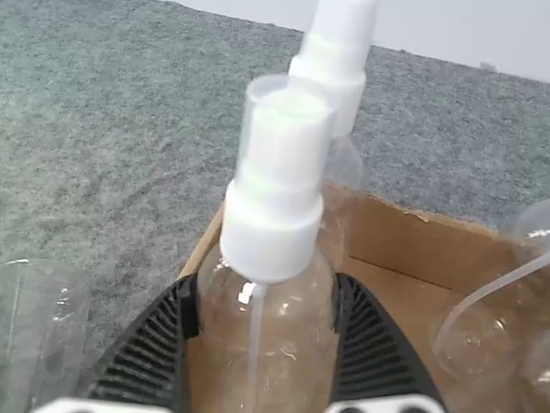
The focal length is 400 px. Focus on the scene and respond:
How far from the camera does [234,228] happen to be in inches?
3.95

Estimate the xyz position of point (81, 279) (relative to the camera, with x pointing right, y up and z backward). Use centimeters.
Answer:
(-10.0, -3.8, -20.8)

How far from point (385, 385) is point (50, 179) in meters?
0.234

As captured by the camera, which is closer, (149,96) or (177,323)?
(177,323)

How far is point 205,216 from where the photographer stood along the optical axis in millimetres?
229

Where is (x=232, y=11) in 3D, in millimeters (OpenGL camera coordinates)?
(-45, 206, -426)

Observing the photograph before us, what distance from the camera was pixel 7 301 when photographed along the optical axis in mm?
202

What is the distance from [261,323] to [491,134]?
0.308 m

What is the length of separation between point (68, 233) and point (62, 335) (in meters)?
0.058

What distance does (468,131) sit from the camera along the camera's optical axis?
344 mm

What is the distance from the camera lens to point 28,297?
203 mm

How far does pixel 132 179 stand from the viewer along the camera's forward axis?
24.5 cm

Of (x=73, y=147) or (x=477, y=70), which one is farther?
(x=477, y=70)

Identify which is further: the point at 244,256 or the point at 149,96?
the point at 149,96

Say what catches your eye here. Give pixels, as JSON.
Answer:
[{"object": "cardboard box", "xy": [416, 248]}]

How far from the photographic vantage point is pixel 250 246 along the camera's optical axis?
100 mm

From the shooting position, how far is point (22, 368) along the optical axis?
18.4 cm

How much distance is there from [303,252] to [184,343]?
0.125 ft
